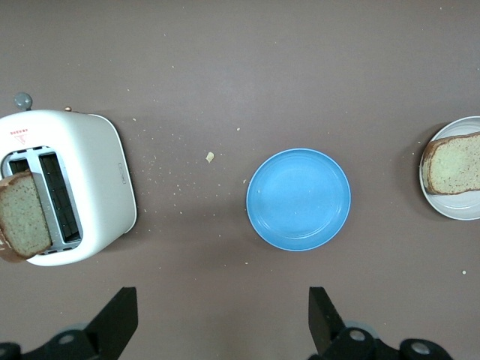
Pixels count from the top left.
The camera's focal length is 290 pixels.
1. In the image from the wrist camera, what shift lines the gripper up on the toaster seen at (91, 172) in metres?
left by 0.206 and up by 0.055
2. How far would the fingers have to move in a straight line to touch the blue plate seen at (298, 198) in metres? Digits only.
0.420
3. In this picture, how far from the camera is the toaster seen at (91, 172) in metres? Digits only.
0.413
